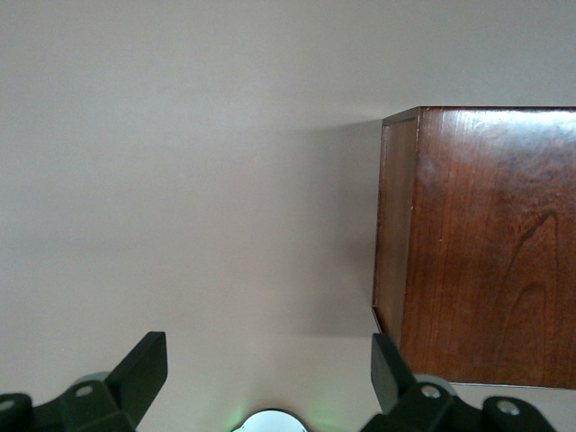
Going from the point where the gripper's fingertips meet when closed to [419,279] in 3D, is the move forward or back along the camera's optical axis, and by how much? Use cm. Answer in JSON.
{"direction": "forward", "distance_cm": 25.7}

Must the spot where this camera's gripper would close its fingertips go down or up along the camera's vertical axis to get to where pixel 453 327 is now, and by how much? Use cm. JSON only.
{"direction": "down", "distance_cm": 7.1}

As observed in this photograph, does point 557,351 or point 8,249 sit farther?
point 8,249

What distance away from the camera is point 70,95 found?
2.005ft

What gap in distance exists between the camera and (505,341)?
430 millimetres

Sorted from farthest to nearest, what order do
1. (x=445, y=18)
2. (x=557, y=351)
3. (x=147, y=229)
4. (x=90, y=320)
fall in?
(x=90, y=320) > (x=147, y=229) > (x=445, y=18) > (x=557, y=351)

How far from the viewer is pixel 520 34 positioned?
1.792ft

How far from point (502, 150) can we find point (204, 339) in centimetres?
60.1

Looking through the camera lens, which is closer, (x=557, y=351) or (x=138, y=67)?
(x=557, y=351)

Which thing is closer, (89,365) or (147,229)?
(147,229)

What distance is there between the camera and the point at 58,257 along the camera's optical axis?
0.677 metres

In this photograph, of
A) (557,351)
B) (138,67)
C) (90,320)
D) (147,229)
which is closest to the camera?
(557,351)

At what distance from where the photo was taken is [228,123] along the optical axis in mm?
604

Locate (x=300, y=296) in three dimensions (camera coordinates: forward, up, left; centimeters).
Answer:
(66.2, -14.5, -1.8)

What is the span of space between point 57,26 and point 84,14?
52 millimetres

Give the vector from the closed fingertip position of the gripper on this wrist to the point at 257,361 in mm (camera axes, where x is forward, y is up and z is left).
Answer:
(533, -221, 56)

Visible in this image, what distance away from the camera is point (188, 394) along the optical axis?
724 mm

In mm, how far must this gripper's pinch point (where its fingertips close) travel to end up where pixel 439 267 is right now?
315

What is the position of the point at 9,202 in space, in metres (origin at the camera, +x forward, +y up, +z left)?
(0.659, 0.032, 0.537)

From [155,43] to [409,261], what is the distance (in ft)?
1.754

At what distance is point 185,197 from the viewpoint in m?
0.637

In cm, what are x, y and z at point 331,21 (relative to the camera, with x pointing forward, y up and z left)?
(55.9, 32.1, -6.6)

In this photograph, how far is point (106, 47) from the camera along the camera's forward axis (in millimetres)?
590

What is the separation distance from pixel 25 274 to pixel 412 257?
28.73 inches

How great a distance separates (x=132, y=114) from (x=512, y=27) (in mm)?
642

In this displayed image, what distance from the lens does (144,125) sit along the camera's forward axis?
61.4cm

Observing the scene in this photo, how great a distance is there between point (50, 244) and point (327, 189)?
543mm
